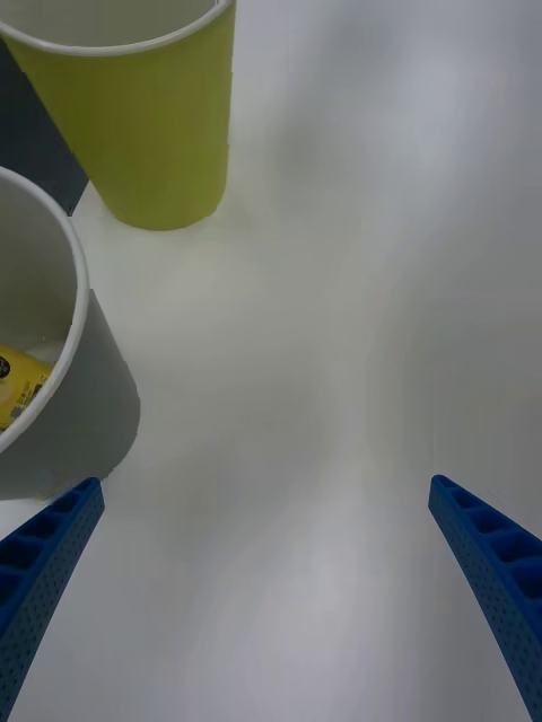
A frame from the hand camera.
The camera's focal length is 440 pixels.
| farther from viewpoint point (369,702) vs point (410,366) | point (410,366) |
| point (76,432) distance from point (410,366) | 334mm |
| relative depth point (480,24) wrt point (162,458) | 265mm |
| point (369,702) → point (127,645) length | 205mm |
